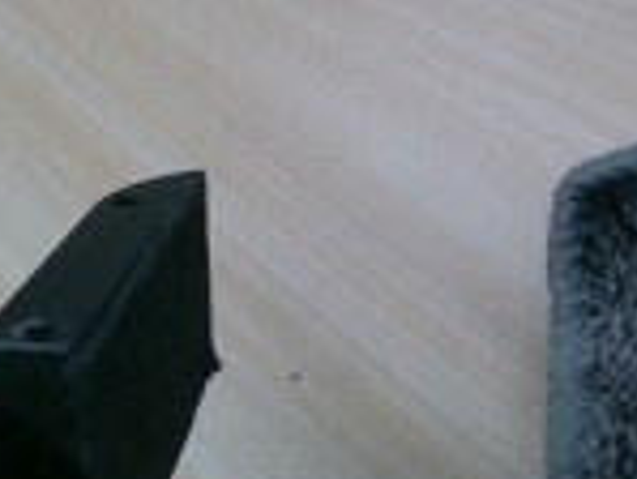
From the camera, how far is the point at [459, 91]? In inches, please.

About 6.9 inches from the camera.

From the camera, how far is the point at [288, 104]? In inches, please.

About 7.1 inches from the camera.

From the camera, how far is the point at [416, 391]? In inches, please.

About 5.7 inches from the camera.

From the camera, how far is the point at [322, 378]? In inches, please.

About 5.8 inches from the camera.

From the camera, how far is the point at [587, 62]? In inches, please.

About 6.8 inches from the camera.

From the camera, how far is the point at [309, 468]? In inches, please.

About 5.5 inches from the camera.

